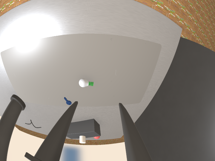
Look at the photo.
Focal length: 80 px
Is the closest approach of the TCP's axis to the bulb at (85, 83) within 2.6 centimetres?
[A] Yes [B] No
B

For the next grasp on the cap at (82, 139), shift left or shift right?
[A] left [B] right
A

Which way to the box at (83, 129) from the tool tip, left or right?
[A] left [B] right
A

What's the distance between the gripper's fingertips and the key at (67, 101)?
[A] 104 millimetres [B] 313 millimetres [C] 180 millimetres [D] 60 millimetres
C

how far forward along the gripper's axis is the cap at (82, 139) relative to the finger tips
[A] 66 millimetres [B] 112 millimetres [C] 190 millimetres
A

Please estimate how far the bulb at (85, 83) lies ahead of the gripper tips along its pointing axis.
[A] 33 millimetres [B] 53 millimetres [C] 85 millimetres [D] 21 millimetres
C

